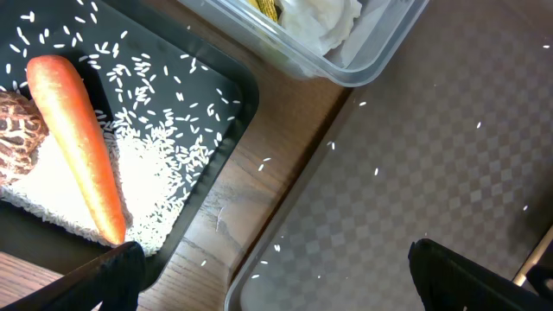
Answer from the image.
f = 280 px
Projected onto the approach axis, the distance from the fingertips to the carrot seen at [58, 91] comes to 11.3 cm.
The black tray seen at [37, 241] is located 21.2 cm from the end effector's fingertips.
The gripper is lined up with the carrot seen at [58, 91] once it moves 14.6 cm to the left and 3.0 cm up.
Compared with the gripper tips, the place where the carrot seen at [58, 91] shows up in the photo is higher.
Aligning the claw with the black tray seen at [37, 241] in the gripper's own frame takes 17.9 cm to the left and 7.6 cm down.
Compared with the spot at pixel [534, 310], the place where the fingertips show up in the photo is higher.
